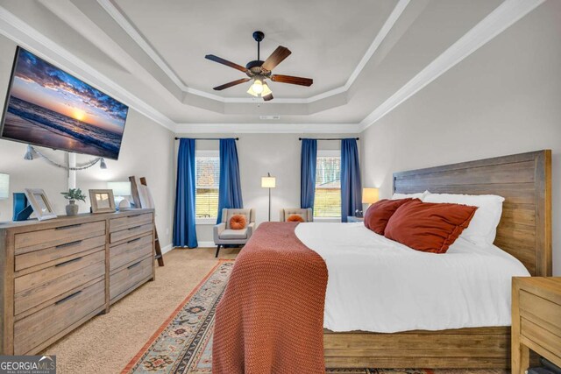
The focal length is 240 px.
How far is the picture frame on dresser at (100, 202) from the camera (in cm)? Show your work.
Edges: (90, 201), (114, 201)
Physical size ~ 26.4 cm
Size in the image = 114 - 90 = 24 px
Distance = focal length * physical size / size in the image = 240 * 26.4 / 24 = 264.0 cm
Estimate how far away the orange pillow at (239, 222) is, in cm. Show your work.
Edges: (229, 222), (247, 222)
Physical size ~ 35.2 cm
Size in the image = 247 - 229 = 18 px
Distance = focal length * physical size / size in the image = 240 * 35.2 / 18 = 469.3 cm
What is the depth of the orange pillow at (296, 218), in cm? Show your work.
Edges: (286, 218), (304, 220)
Physical size ~ 34.9 cm
Size in the image = sqrt((304 - 286)**2 + (220 - 218)**2) = 18 px
Distance = focal length * physical size / size in the image = 240 * 34.9 / 18 = 465.3 cm
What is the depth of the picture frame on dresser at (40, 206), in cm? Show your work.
Edges: (30, 188), (46, 219)
Physical size ~ 28.6 cm
Size in the image = sqrt((46 - 30)**2 + (219 - 188)**2) = 35 px
Distance = focal length * physical size / size in the image = 240 * 28.6 / 35 = 196.1 cm
